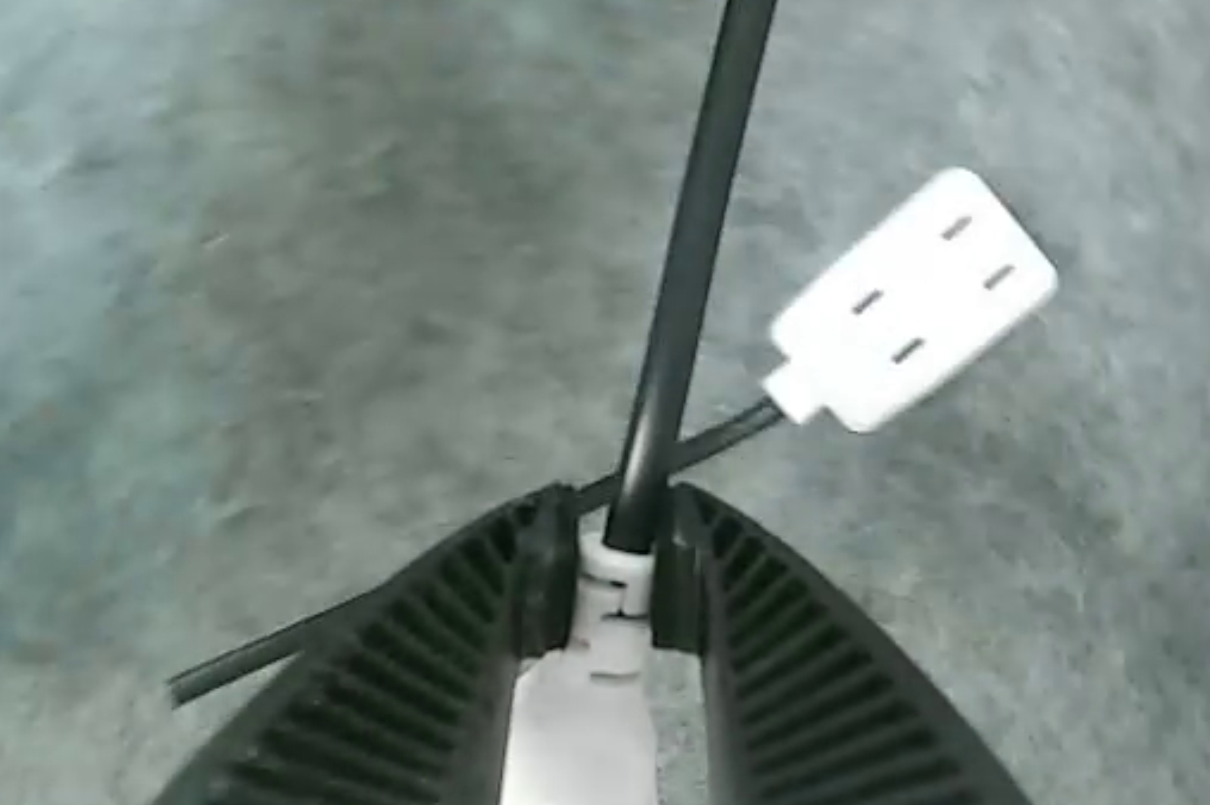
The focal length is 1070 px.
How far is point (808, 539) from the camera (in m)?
0.223
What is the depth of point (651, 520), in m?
0.131
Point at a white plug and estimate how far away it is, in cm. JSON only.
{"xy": [949, 272], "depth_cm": 20.1}
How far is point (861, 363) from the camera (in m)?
0.204
